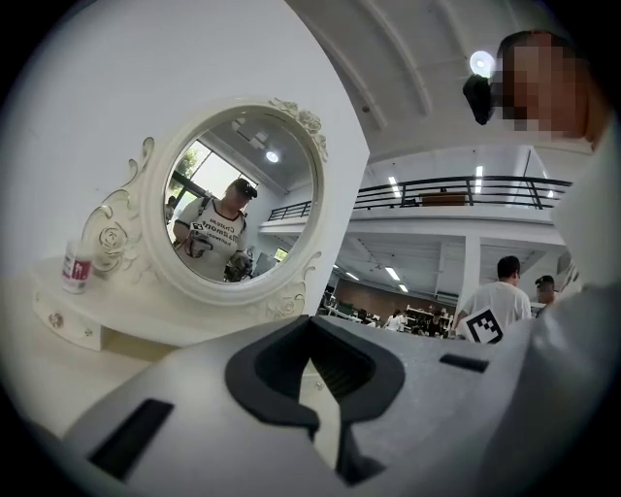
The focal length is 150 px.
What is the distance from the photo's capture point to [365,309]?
582.5cm

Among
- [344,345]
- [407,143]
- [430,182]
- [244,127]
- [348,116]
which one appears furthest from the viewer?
[407,143]

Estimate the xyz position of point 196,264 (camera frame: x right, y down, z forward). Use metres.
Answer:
(-0.279, 0.047, 0.305)

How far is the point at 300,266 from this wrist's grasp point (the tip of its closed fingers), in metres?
0.381

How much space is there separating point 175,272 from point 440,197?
12.074 feet

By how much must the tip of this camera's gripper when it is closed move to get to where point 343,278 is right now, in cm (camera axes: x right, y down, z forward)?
(128.9, 125.1, 552.9)

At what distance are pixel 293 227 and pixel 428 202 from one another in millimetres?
3290

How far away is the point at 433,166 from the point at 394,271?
140.69 inches

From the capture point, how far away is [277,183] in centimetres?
47.5

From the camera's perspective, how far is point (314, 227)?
52.7cm

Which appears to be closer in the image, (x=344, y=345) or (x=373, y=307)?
(x=344, y=345)

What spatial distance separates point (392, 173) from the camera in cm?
429.7

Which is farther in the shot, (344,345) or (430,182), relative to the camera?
(430,182)

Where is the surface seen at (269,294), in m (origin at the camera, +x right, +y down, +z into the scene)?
(-0.122, 0.148, 0.416)

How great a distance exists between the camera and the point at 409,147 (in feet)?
10.130

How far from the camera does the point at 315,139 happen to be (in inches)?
18.97

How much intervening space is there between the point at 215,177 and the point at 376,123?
16.793 feet

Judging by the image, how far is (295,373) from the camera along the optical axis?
0.256 feet

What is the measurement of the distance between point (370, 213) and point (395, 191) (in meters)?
0.775

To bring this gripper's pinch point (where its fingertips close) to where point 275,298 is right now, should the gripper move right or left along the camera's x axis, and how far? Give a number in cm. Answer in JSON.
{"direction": "left", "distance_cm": 11.9}

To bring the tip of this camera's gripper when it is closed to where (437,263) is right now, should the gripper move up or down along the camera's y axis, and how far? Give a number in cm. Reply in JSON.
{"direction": "down", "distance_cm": 43.4}

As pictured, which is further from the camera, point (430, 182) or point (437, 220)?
point (430, 182)

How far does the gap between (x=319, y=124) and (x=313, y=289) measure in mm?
654

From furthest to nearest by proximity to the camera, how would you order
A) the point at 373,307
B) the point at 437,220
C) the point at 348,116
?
the point at 373,307, the point at 437,220, the point at 348,116

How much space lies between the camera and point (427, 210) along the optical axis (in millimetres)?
2118

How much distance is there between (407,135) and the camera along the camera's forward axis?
3.094 metres

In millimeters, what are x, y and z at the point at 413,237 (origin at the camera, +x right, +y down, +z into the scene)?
(1916, -147, 2378)
